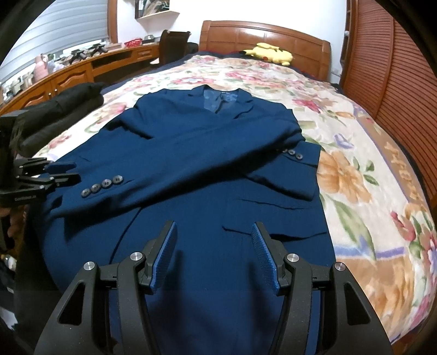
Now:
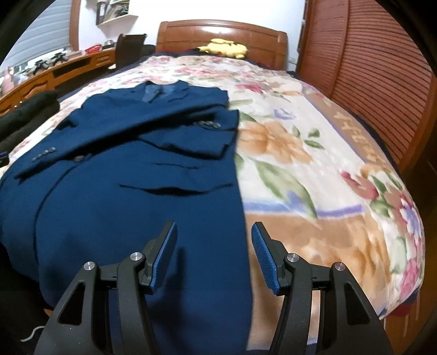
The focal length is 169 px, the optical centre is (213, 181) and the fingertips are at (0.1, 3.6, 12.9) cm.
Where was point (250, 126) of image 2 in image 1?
[322, 158]
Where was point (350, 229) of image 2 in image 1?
[394, 269]
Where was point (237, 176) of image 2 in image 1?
[326, 220]
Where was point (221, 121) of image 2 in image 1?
[303, 152]
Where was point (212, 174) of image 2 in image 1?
[307, 218]
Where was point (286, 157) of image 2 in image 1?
[353, 196]
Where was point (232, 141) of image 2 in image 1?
[316, 179]
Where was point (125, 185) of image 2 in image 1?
[231, 229]
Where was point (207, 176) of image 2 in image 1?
[303, 221]
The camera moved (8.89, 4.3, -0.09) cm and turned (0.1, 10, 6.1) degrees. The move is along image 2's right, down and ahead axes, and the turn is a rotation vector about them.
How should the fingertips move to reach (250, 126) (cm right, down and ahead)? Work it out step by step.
Same point in image 1: (322, 158)
Lens distortion: too large to triangulate
Depth ≈ 33.0 cm
Right of the camera ≈ 7.5 cm
Down from the camera ≈ -11.3 cm
Offset = (right, down, depth) − fingertips = (7.5, -11.3, 33.0) − (0.1, 3.6, 12.9) = (7.4, -14.9, 20.1) cm
Would closing now pinch that exact spot? no
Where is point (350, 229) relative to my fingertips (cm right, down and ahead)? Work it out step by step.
Same point in image 1: (394, 269)
Lens distortion: too large to triangulate
Depth ≈ 15.1 cm
Right of the camera ≈ 17.0 cm
Down from the camera ≈ 6.0 cm
Offset = (right, down, depth) − fingertips = (17.0, 6.0, 15.1) − (0.1, 3.6, 12.9) = (16.9, 2.4, 2.2) cm
Would closing now pinch that exact spot? no
